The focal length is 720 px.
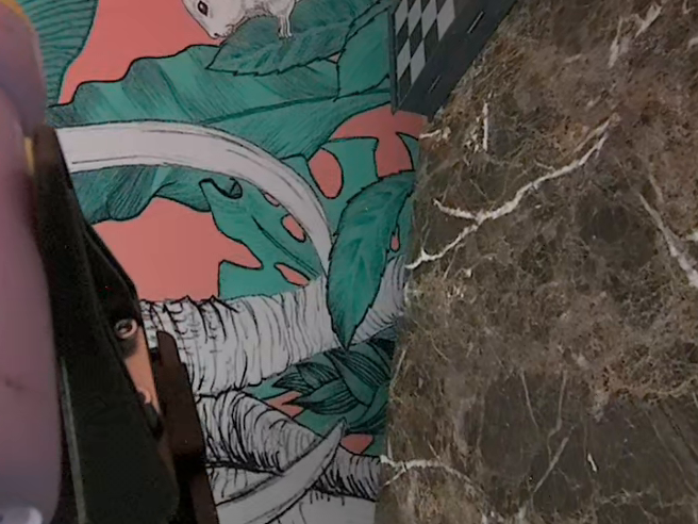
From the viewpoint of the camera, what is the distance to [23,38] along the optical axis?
0.521 feet

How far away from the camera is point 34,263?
0.120 metres

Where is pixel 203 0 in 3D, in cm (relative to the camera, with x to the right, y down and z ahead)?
(-14.9, -24.8, 69.2)

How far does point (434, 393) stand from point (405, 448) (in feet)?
0.200

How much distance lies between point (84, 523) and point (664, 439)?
29.7 cm

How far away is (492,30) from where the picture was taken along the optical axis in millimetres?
579

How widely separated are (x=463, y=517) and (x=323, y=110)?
0.374 m

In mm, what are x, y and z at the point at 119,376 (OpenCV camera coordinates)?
(-47, 22, 145)

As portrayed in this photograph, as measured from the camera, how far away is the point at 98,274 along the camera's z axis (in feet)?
0.484

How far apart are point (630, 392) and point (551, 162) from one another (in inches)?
5.91

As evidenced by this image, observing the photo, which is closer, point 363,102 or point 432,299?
point 432,299

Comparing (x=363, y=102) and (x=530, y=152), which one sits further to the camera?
(x=363, y=102)

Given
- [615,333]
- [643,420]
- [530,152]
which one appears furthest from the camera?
[530,152]

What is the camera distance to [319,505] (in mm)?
714

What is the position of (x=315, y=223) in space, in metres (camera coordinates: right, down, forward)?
(-0.037, -0.038, 0.719)

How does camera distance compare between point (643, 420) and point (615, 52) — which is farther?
point (615, 52)

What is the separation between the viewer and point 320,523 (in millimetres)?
714

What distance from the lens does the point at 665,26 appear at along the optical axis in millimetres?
403

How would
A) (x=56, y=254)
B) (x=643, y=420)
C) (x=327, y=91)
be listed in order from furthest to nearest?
(x=327, y=91) → (x=643, y=420) → (x=56, y=254)

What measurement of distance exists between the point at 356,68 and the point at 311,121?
75 millimetres

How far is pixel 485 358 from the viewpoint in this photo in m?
0.532

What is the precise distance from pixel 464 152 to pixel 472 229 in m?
0.069

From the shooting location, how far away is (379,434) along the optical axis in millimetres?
736
